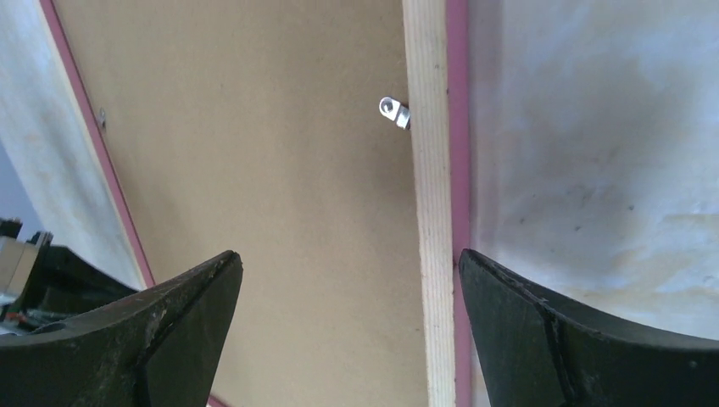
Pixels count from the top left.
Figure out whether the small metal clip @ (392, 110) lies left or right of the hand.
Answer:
right
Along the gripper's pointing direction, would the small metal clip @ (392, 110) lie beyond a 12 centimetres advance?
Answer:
no
